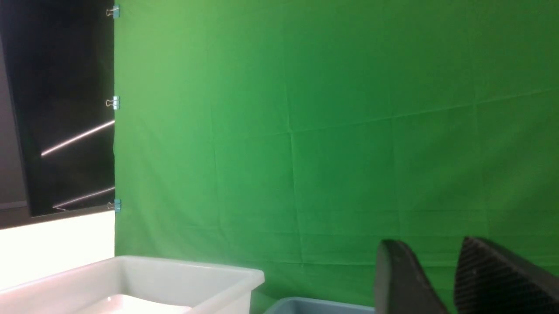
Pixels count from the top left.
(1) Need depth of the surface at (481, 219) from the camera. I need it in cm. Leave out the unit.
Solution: 62.2
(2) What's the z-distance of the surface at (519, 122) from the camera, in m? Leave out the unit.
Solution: 0.598
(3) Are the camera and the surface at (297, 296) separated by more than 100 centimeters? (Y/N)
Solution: N
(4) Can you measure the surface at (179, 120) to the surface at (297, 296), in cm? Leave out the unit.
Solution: 45.9
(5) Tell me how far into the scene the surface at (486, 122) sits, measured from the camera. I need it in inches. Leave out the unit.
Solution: 24.3
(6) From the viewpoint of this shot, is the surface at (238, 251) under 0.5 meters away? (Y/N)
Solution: N
